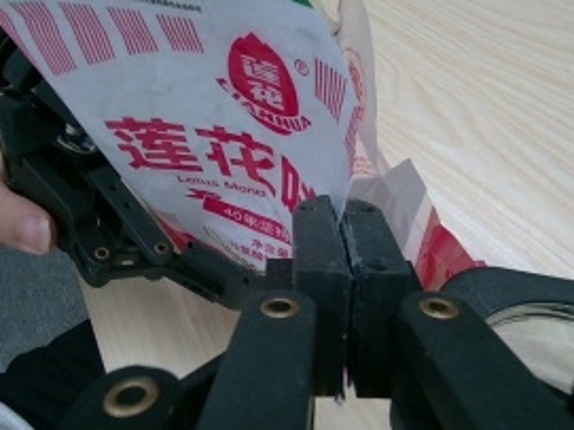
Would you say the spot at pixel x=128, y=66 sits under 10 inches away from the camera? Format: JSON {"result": true}
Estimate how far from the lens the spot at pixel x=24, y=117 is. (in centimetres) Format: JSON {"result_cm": 18.1}
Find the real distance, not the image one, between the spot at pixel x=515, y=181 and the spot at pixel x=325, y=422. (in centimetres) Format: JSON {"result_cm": 16.5}
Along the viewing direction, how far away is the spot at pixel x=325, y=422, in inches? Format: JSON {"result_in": 8.0}
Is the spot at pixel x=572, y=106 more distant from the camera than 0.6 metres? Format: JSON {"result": false}
